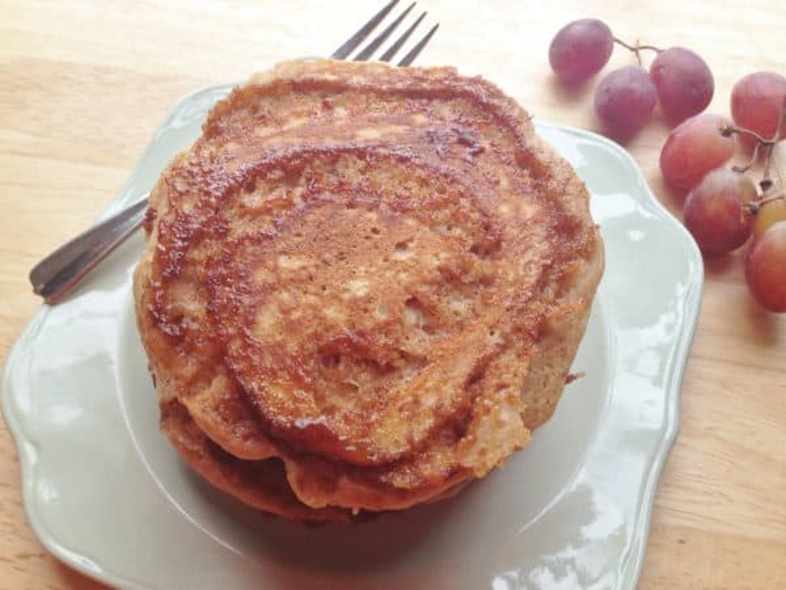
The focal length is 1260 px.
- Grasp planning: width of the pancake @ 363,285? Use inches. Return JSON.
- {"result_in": 5.0}
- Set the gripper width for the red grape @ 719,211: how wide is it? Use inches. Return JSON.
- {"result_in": 0.9}
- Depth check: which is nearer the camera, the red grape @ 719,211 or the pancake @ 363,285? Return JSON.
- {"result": "pancake"}
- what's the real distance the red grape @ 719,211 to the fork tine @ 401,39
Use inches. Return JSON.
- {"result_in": 5.1}
